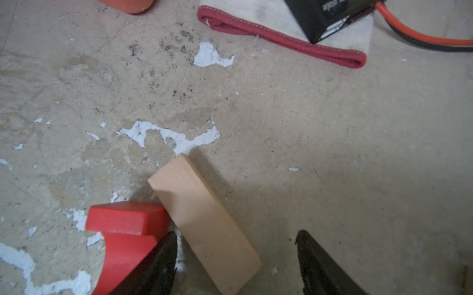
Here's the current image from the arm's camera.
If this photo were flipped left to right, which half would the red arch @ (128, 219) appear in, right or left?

right

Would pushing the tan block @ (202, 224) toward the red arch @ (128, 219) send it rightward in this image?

no

